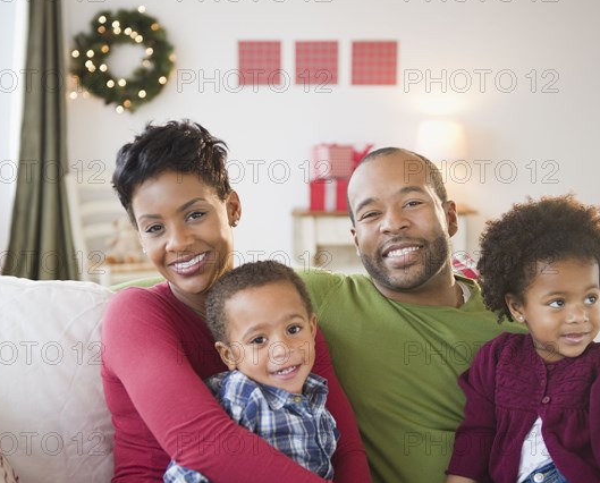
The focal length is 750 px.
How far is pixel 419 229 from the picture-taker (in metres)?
1.64

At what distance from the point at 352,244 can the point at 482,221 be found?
103 cm

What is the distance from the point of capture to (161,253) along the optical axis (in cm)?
142

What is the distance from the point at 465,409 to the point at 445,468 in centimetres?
12

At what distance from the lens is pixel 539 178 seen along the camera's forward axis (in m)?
5.32

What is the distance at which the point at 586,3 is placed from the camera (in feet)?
17.1

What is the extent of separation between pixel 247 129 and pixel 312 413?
13.3 ft

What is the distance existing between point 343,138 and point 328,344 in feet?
12.4

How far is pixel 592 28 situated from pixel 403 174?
4215 mm

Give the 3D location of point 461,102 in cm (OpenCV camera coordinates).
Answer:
(112, -97, 524)

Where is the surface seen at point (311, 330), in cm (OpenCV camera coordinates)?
(2, 17, 140)

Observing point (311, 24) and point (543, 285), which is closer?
point (543, 285)

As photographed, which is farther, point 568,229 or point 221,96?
point 221,96

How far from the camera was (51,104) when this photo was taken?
4.61 metres

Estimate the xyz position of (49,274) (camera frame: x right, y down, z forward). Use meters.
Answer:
(-1.54, 0.20, 4.55)

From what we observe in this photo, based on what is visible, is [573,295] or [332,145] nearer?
[573,295]

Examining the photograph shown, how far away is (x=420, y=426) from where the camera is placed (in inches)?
59.6

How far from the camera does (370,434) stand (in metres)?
1.52

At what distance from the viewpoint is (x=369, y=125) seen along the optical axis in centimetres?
521

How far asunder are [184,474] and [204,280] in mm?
384

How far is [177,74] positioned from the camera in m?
5.16
